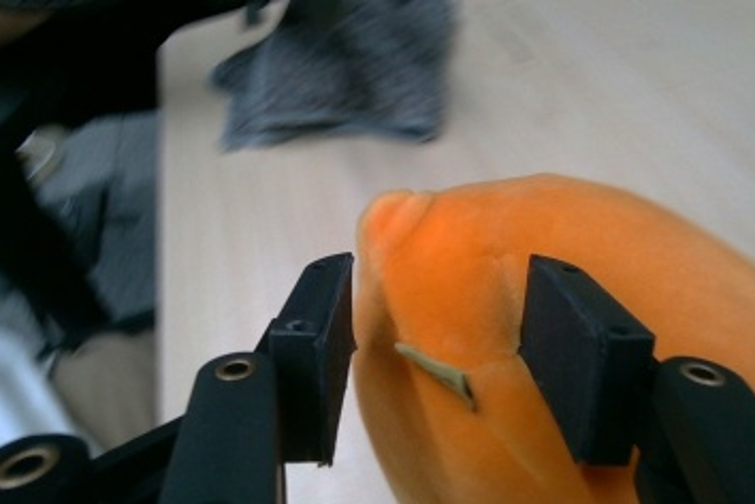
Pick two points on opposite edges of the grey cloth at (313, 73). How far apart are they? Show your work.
True size ≈ 15.8 cm
Endpoints: (212, 78), (444, 67)
Size in the image = √((444 - 212)² + (78 - 67)²) = 232 px
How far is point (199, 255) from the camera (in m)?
0.263
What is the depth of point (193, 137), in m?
0.329
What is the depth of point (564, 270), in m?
0.098
